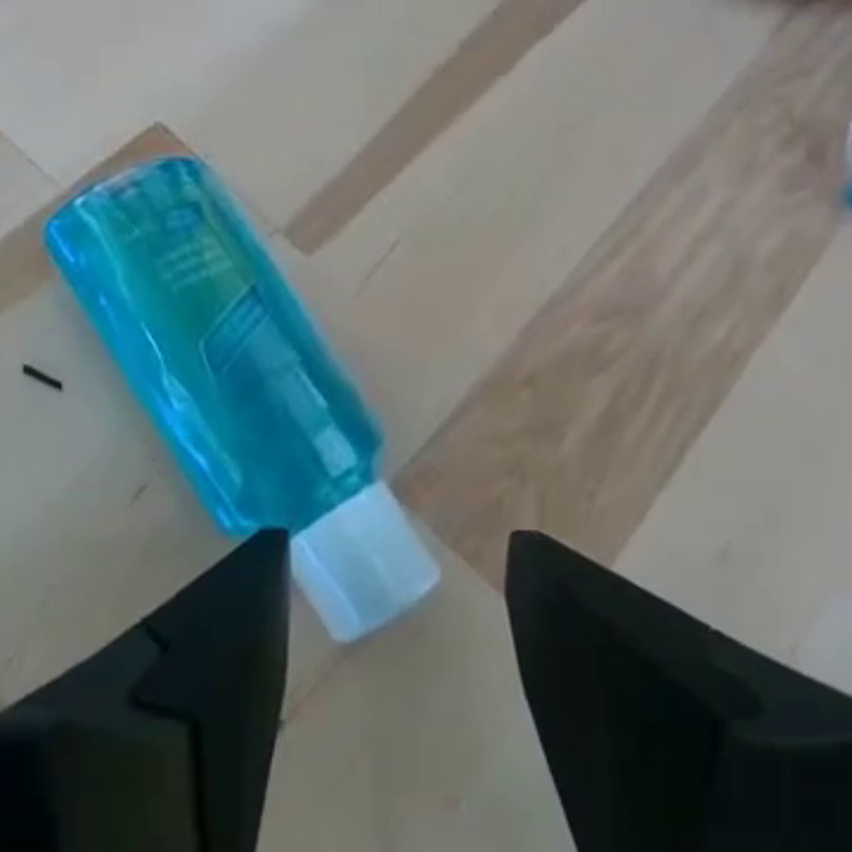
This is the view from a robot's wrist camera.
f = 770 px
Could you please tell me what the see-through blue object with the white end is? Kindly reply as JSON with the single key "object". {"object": "bottle"}
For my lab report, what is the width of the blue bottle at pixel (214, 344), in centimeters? 3.5 cm.
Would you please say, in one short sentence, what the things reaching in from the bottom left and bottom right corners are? They are the two black fingers of a gripper.
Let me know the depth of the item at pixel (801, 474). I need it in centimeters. 17.5 cm.
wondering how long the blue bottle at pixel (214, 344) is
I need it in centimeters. 9.2 cm.
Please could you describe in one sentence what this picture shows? A clear blue bottle with a white cap lies on a wood-patterned surface, with two black gripper fingers in the foreground and a small dark piece to the left of the bottle.
